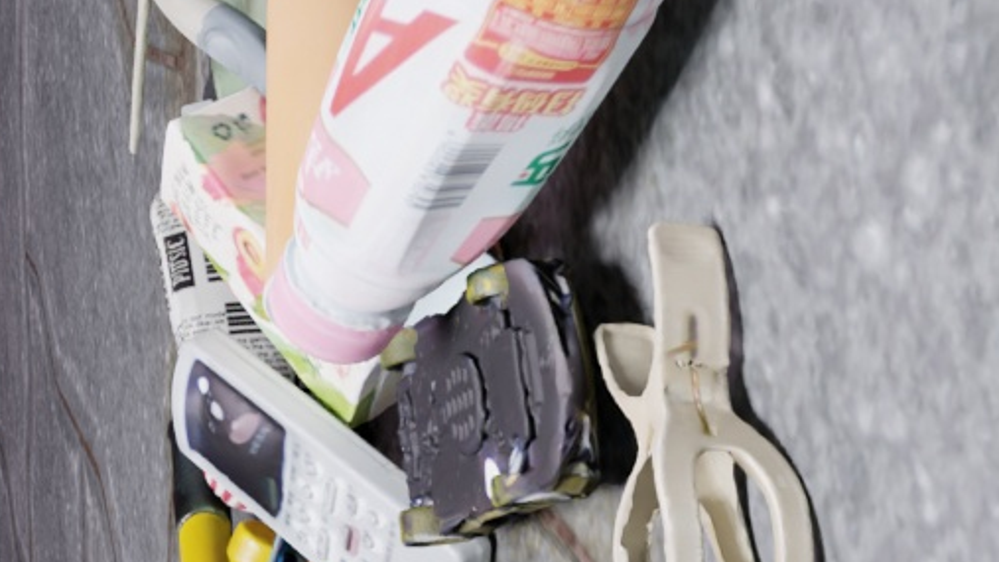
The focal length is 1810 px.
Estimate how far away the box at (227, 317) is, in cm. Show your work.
Edge pixels: (174, 215), (174, 512)
Real size: about 12.6 cm
Size in pixels = 512 - 215 = 297 px
Depth = focal length * real size / size in pixels = 1810 * 12.6 / 297 = 76.8 cm
